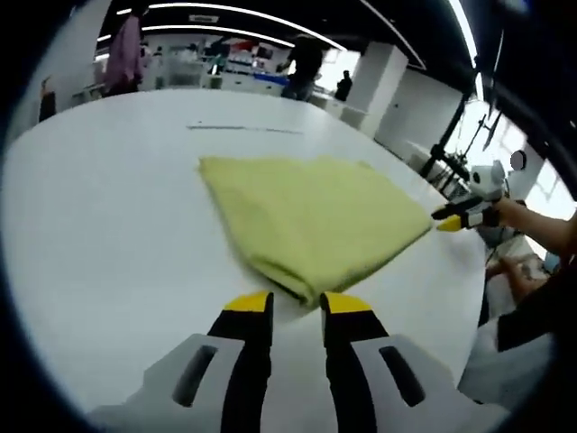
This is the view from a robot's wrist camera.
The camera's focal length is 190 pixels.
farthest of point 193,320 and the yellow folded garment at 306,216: the yellow folded garment at 306,216
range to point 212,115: 408 mm
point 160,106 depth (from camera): 384 mm
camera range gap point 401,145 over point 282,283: 4021 mm
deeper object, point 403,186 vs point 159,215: point 403,186
